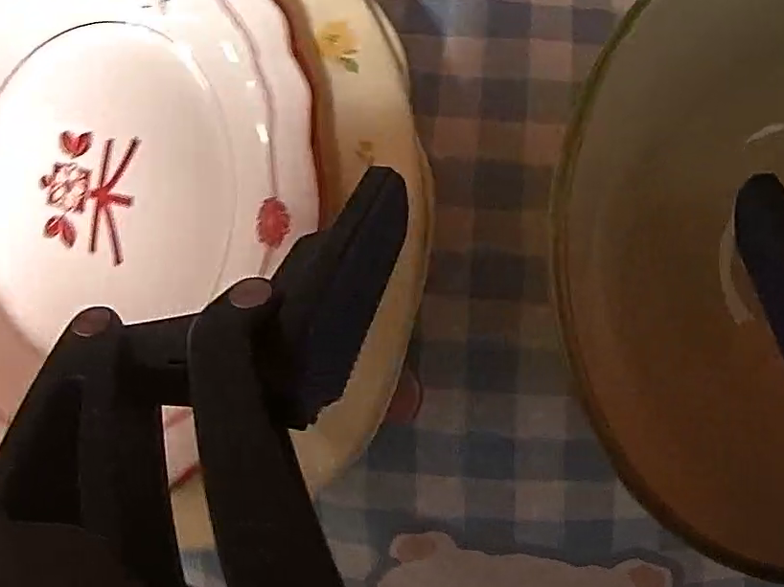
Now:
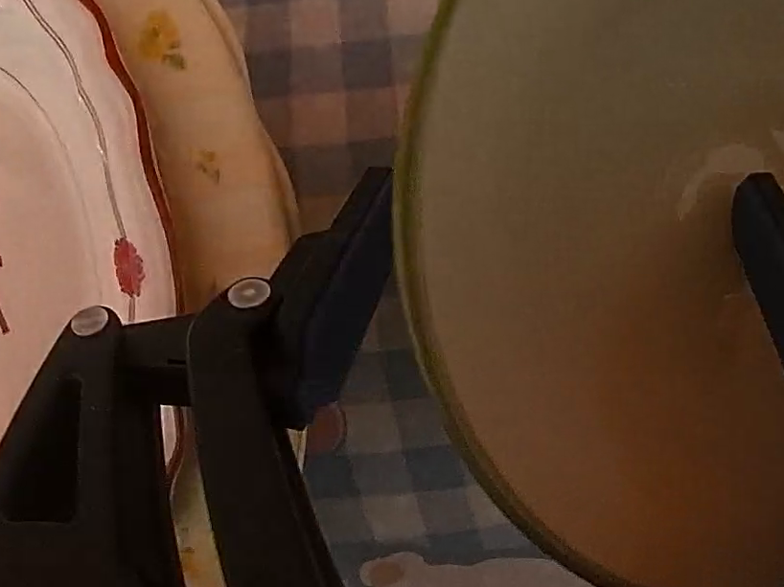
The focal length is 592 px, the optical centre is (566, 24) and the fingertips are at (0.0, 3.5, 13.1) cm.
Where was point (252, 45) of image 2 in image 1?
[412, 66]
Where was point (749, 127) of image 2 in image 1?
out of view
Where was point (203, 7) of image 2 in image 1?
[378, 26]
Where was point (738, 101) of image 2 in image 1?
out of view
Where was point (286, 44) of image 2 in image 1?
[436, 71]
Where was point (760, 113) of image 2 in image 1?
out of view
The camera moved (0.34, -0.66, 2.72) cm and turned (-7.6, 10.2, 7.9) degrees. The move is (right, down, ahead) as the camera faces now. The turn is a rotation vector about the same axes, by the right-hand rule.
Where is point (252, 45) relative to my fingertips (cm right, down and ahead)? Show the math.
Match in image 1: (412, 66)
Lens distortion: too large to triangulate
Depth ≈ 15.3 cm
Right of the camera ≈ -9.0 cm
Down from the camera ≈ 0.6 cm
From the fingertips = (right, down, depth) - fingertips = (-9.0, 0.6, 15.3) - (0.0, 3.5, 13.1) = (-9.0, -2.9, 2.2) cm
Is that point where the fingertips would close? no
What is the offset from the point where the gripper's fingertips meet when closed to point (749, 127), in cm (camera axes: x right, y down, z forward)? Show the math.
Match in image 1: out of view, so can't triangulate
Depth ≈ 11.3 cm
Right of the camera ≈ 3.6 cm
Down from the camera ≈ 2.1 cm
From the fingertips = (right, down, depth) - fingertips = (3.6, 2.1, 11.3) - (0.0, 3.5, 13.1) = (3.6, -1.4, -1.8) cm
Is that point where the fingertips would close? no
